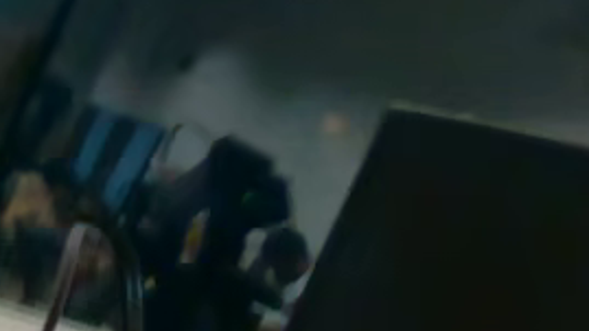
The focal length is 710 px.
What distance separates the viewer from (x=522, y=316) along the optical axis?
59.2 cm

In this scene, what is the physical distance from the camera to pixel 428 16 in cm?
164.2

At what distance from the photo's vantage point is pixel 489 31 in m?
1.661

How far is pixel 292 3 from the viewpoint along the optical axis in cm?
159.3

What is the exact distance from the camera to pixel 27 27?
4.462 feet

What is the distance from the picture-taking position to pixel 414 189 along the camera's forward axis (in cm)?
52.8

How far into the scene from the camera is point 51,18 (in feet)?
4.526

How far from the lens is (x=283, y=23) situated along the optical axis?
5.194ft
